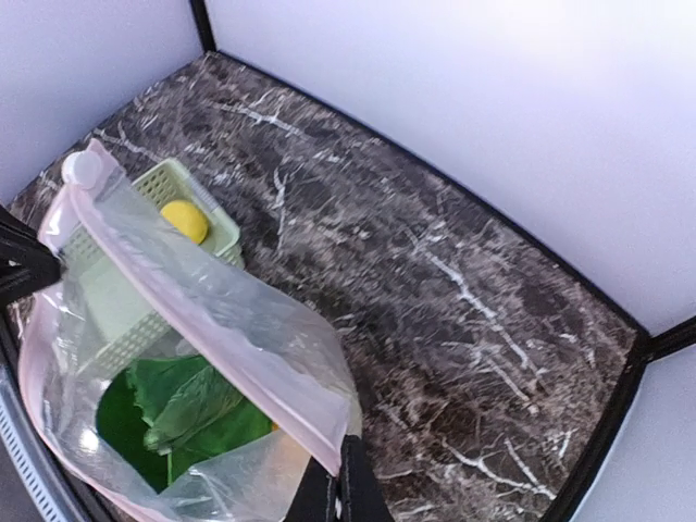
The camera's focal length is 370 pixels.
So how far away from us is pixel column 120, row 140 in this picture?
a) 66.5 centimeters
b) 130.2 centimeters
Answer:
a) 66.5 centimeters
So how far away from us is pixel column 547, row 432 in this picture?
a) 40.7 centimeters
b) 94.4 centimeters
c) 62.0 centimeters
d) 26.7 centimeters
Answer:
a) 40.7 centimeters
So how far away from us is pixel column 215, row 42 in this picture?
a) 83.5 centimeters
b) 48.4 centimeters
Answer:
a) 83.5 centimeters
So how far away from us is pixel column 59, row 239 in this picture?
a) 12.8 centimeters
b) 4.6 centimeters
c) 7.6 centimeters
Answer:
a) 12.8 centimeters
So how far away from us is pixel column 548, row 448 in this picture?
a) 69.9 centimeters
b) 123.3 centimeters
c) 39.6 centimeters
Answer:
c) 39.6 centimeters
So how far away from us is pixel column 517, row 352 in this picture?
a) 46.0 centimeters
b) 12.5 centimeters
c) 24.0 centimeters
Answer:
a) 46.0 centimeters
